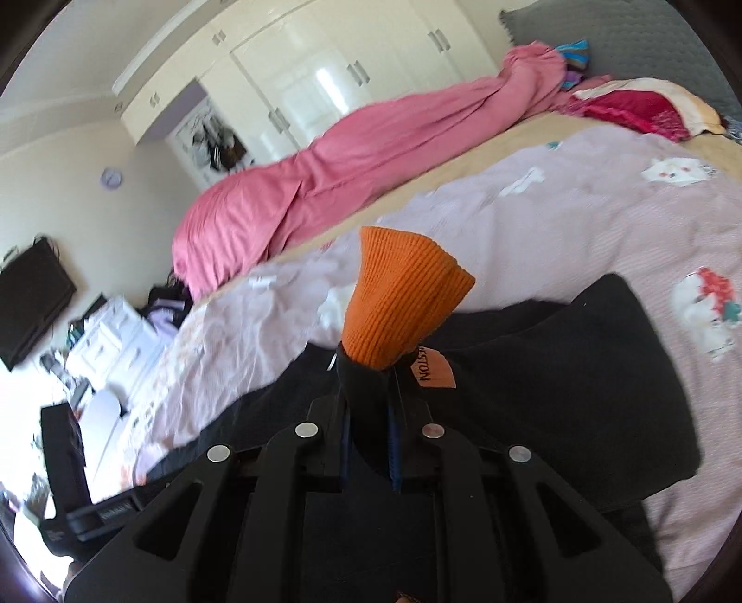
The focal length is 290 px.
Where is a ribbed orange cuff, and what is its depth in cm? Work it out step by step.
Location: (411, 285)
Edges: (399, 357), (421, 235)
Apparent span = √((421 - 399)² + (357 - 235)²) = 124 px
True span ≈ 3.9 cm
Depth = focal length × true span / apparent span = 290 × 3.9 / 124 = 9.1 cm
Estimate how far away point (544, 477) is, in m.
0.052
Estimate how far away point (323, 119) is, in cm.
205.7
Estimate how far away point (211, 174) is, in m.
2.697
